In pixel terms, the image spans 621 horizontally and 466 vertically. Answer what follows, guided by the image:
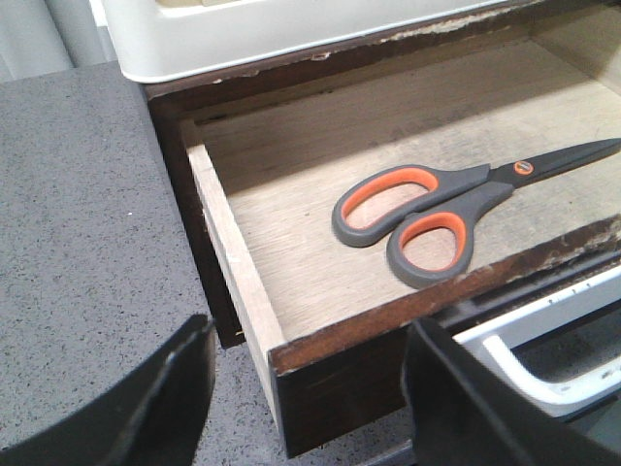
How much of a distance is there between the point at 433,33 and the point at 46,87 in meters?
0.579

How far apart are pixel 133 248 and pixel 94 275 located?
39mm

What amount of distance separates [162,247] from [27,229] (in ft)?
0.443

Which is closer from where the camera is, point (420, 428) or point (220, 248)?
point (420, 428)

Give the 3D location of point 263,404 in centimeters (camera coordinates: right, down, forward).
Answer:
(-3.2, 12.9, 32.0)

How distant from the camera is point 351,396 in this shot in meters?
0.172

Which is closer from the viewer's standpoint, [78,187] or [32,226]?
[32,226]

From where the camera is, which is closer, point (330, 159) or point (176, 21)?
point (176, 21)

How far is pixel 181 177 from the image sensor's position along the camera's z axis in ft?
0.777

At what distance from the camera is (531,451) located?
62 mm

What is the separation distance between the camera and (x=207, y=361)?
98 millimetres

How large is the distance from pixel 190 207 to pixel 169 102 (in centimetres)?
6.1

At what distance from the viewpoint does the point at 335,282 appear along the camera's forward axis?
0.245 metres

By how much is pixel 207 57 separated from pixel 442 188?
152mm

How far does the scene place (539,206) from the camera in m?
0.285

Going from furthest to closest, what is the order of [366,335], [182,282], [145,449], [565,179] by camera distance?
[182,282] → [565,179] → [366,335] → [145,449]

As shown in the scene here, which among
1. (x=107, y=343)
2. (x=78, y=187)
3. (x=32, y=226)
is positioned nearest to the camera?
(x=107, y=343)

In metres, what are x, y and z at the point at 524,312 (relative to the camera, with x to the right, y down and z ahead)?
(0.077, 0.036, 0.174)

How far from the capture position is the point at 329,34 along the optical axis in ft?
0.758

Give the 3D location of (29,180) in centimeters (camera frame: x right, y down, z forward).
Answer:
(-29.5, -3.3, 50.3)

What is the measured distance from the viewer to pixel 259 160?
0.300 meters

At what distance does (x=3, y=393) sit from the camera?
33.4 cm

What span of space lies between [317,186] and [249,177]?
0.138 ft
